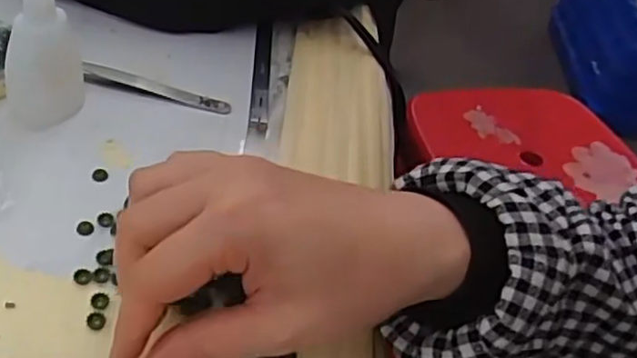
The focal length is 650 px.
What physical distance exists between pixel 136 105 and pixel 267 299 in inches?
7.41

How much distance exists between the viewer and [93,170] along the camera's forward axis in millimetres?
335

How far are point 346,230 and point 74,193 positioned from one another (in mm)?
152

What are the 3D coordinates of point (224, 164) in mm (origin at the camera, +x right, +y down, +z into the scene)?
(-39, -6, 267)

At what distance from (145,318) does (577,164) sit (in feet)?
2.655

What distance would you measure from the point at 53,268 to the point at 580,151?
82.2 cm

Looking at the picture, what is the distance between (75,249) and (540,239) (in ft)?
0.666

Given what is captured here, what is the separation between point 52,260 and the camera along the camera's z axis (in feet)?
0.958

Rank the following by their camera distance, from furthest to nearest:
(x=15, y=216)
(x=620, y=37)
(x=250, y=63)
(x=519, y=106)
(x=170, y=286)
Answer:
(x=620, y=37)
(x=519, y=106)
(x=250, y=63)
(x=15, y=216)
(x=170, y=286)

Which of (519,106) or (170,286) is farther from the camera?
(519,106)

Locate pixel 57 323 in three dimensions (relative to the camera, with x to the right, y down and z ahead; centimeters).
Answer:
(-11.2, 6.3, 27.0)

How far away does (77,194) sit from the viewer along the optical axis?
32.0 centimetres

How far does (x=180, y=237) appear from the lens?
0.236m

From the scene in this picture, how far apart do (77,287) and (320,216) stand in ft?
0.399

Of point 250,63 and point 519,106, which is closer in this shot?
point 250,63

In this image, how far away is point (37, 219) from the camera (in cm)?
30.0

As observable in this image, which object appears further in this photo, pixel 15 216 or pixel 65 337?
pixel 15 216

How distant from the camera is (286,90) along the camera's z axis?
1.381ft

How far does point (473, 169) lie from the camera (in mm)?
307

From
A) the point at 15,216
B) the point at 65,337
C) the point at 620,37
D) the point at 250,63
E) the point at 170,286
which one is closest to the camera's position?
the point at 170,286

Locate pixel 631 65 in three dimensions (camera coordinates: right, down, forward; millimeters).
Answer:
(719, -272, 1695)

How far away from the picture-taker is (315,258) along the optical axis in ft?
0.787

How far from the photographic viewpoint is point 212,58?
1.399 ft
